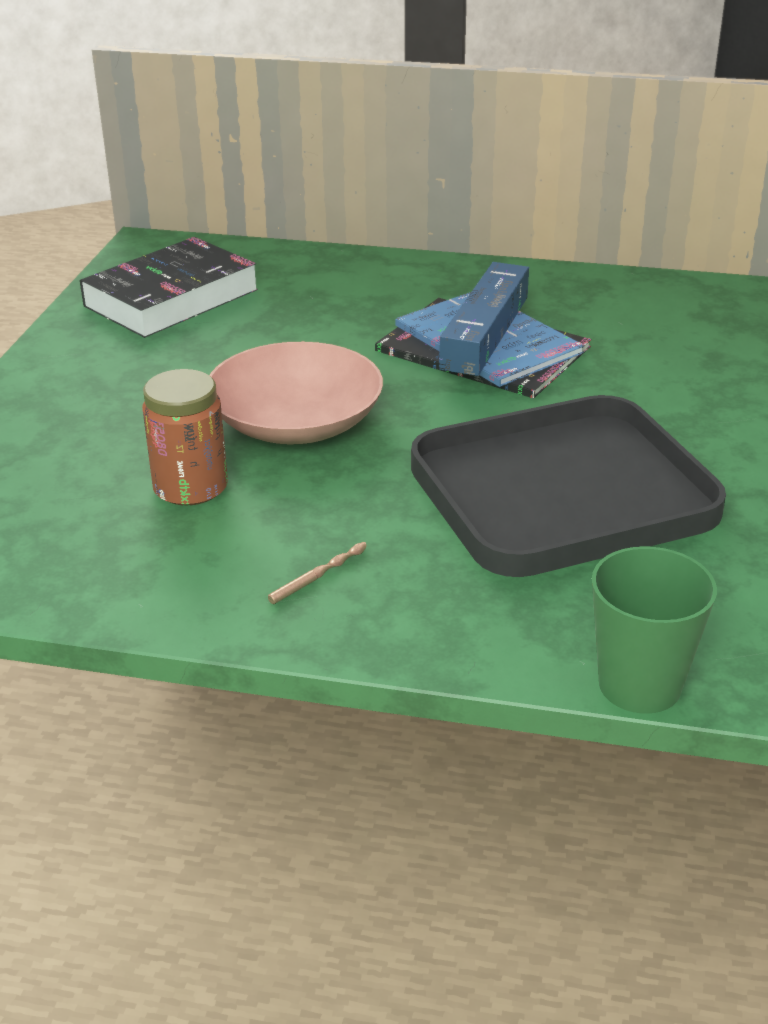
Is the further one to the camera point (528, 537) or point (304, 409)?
point (304, 409)

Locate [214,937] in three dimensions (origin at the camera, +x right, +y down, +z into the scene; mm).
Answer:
(-227, 569, 1759)

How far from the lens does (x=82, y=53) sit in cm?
365.6

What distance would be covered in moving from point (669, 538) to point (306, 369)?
0.448m

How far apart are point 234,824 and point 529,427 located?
0.872 m

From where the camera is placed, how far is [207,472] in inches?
48.27

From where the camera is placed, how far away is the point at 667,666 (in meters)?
0.974

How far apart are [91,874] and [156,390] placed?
3.020ft

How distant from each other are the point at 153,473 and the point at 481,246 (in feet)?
2.157

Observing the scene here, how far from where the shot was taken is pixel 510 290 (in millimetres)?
1486

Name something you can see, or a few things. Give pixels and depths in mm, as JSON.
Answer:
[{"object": "box", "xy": [483, 319], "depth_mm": 1427}, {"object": "bowl", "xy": [296, 391], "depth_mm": 1410}]

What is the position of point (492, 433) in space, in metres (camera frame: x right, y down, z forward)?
(0.110, -0.079, 1.332)

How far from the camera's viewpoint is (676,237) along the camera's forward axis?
1.645 m

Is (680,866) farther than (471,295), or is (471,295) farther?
(680,866)

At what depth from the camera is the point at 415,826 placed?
75.38 inches

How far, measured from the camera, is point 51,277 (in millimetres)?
3467

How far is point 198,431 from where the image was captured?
1.197 metres

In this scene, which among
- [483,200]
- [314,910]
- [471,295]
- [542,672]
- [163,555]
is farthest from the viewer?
[314,910]
